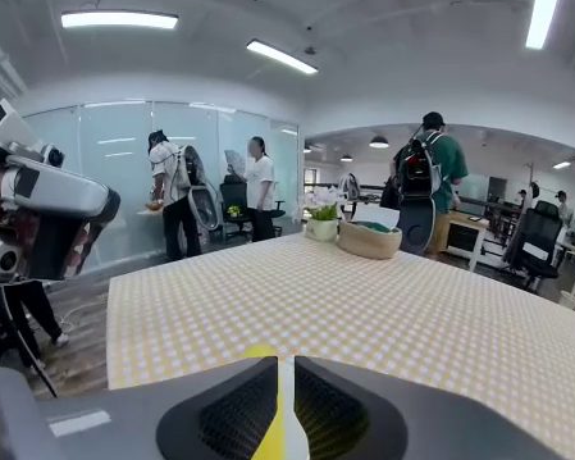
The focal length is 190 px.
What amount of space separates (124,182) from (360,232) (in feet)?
10.39

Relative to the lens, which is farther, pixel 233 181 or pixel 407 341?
pixel 233 181

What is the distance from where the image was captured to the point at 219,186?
3.35 metres

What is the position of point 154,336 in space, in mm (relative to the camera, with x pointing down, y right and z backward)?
(152, -199, -225)

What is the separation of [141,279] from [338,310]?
1.490 feet

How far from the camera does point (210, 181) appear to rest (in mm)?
3230

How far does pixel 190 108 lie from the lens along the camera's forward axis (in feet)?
9.18

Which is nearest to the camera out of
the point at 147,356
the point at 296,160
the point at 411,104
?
the point at 147,356

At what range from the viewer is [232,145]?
11.248 ft

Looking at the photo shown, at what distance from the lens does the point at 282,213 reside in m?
3.84

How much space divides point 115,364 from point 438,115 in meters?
2.19

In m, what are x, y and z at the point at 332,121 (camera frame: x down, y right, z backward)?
(-2.409, 0.972, -4.024)

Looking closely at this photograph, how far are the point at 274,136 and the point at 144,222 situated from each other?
3034 mm

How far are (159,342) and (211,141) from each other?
3569 millimetres

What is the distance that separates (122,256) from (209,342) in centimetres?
310.2

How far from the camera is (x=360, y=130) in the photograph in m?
3.79

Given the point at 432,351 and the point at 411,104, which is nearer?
the point at 432,351

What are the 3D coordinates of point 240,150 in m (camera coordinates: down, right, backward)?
(-1.514, -0.882, -3.548)

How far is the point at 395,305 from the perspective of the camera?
0.32 m

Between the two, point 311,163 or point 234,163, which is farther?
point 311,163

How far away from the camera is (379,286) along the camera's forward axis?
1.288 ft

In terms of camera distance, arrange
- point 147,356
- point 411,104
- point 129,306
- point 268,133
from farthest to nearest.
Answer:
point 268,133
point 411,104
point 129,306
point 147,356

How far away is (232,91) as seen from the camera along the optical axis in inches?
126.90
